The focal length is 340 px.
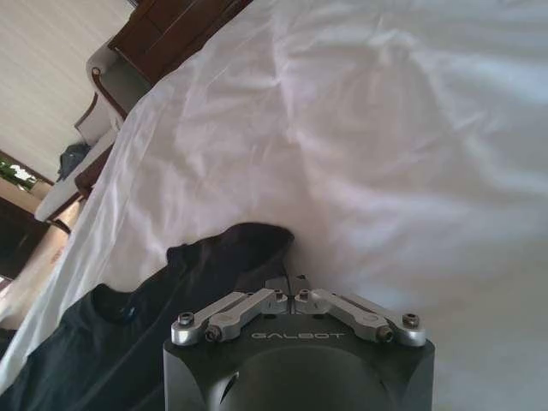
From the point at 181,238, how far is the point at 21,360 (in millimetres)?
389

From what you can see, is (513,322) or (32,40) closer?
(513,322)

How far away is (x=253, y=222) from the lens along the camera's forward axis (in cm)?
35.8

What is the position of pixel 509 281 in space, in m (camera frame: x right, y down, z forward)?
(0.136, 0.041, 0.188)

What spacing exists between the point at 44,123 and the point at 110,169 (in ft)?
10.567

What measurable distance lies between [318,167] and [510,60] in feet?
0.610

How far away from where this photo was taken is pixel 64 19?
2871 millimetres

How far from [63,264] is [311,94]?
64.1cm

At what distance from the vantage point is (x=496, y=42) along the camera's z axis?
294 mm

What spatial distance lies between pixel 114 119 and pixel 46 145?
1.437m

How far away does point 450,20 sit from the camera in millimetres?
351

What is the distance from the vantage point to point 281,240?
32.2 cm

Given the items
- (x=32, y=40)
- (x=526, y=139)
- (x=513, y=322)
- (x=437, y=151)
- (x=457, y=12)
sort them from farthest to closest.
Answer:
(x=32, y=40), (x=457, y=12), (x=437, y=151), (x=526, y=139), (x=513, y=322)

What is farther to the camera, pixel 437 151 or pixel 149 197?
pixel 149 197

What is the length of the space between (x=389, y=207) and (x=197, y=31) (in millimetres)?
2727

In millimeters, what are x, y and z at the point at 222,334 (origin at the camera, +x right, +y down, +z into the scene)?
(-17, 45, 121)

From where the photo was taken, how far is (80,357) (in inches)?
17.02

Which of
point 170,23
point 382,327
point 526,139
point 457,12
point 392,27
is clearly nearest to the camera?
point 382,327

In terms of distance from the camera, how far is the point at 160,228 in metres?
0.514

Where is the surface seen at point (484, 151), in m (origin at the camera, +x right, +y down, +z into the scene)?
(0.157, -0.043, 0.244)

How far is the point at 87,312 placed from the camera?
0.462 metres

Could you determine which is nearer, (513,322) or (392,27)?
(513,322)

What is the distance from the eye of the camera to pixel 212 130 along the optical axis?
61.4 centimetres
